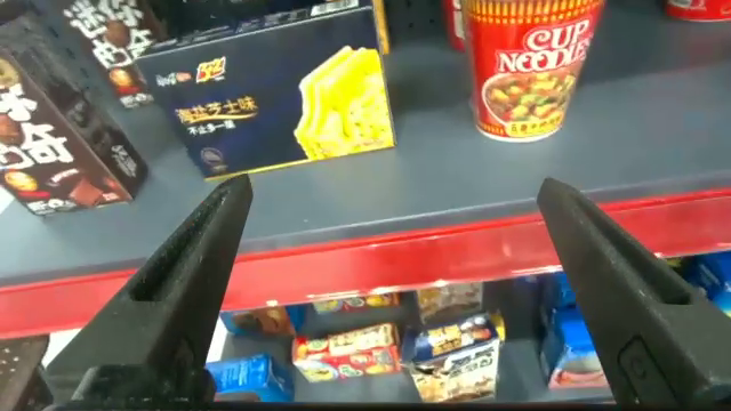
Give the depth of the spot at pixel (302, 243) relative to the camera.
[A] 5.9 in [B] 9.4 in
[B] 9.4 in
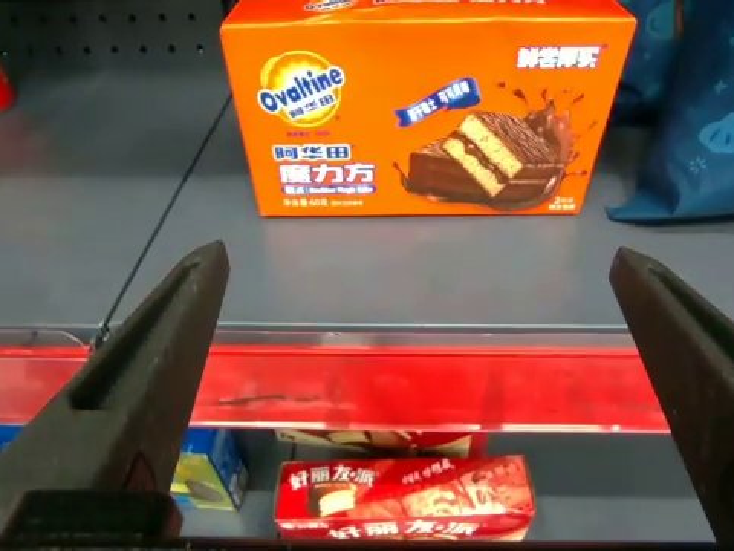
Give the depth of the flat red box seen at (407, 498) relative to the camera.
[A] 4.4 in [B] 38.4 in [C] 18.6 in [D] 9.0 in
[C] 18.6 in
